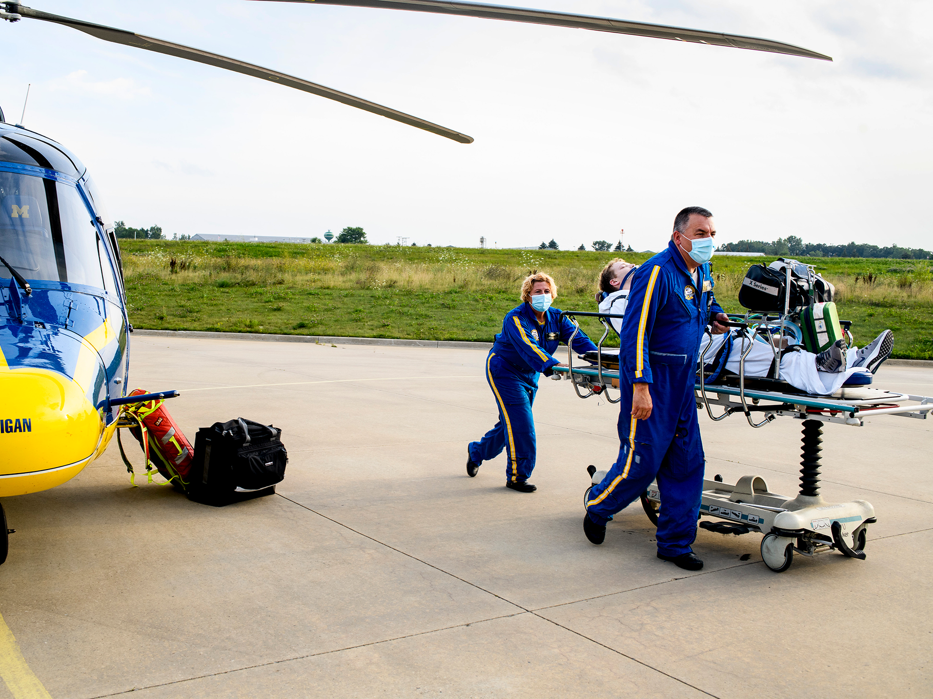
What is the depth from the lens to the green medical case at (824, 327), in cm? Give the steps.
Opposite edges: (814, 303), (825, 349)
Actual span across the line of sight ≈ 28.7 cm
Apparent span = √((825 − 814)² + (349 − 303)²) = 47 px
Focal length ≈ 800 px
Depth = focal length × actual span ÷ apparent span = 800 × 28.7 ÷ 47 = 488.5 cm
